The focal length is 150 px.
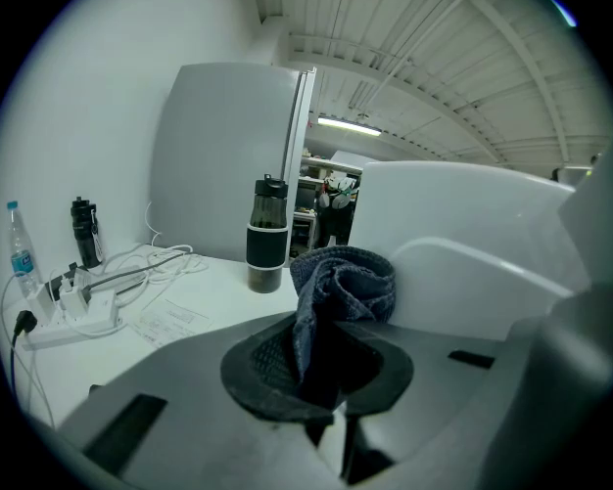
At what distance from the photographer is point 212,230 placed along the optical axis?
47.6cm

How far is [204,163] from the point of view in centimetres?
40.3

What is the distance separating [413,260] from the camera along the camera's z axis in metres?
0.092

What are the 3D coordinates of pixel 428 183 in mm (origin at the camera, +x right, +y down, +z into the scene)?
(74, -37, 70)

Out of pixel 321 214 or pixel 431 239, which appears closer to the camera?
pixel 431 239

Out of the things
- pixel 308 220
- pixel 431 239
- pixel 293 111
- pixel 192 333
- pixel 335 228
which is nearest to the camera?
pixel 431 239

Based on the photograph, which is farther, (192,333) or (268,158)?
(268,158)

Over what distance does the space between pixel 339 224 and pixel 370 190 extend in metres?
1.406

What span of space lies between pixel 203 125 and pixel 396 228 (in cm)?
63.1

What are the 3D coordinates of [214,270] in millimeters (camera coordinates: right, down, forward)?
(-266, 75, 390)

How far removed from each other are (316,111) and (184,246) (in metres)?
3.477

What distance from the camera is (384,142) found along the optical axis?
2916 mm

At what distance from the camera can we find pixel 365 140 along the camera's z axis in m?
2.960

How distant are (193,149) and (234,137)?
0.497 ft

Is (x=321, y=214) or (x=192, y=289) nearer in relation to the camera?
(x=192, y=289)

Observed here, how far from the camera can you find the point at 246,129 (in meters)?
0.397

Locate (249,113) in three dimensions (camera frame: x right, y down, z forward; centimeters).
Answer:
(-19.7, -44.2, 38.0)

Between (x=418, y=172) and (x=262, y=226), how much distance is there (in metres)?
0.275

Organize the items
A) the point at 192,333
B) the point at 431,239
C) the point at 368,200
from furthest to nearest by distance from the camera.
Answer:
1. the point at 192,333
2. the point at 368,200
3. the point at 431,239

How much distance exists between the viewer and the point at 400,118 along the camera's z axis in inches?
77.38

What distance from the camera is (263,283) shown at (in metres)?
0.327

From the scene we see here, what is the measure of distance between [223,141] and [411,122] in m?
3.408

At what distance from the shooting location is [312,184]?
10.232 ft
